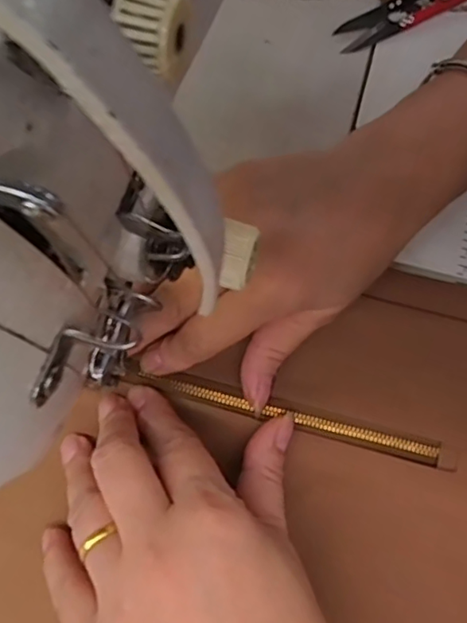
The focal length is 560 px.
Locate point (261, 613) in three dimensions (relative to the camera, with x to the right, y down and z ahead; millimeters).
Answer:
(11, 104, 204)

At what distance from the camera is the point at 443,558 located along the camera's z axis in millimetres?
253

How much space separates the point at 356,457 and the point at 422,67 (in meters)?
0.25

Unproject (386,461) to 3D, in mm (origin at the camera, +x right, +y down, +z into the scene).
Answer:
(73, 70, 265)

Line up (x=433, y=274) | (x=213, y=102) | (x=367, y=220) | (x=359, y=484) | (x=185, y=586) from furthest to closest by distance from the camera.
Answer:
1. (x=213, y=102)
2. (x=433, y=274)
3. (x=359, y=484)
4. (x=367, y=220)
5. (x=185, y=586)

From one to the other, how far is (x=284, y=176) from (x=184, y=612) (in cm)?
17.2

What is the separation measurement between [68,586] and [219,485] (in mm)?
70

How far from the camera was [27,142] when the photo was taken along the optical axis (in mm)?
102

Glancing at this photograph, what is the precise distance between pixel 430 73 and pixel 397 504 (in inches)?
8.36

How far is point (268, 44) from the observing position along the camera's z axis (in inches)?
13.38

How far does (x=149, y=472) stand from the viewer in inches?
9.21

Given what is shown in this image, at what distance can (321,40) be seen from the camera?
0.33 meters

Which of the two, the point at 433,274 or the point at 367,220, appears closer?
the point at 367,220

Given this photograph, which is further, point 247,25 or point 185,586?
point 247,25

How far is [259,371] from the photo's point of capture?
0.26m

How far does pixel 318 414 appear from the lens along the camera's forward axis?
0.893 feet

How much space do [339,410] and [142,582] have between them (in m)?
0.11

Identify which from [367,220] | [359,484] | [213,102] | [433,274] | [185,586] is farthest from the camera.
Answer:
[213,102]

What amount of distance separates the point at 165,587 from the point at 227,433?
0.273ft

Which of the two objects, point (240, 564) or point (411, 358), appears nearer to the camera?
point (240, 564)

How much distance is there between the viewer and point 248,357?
0.26 metres

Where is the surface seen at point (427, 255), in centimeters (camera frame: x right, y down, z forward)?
(10.5, -3.0, 29.4)

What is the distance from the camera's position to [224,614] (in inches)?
7.92
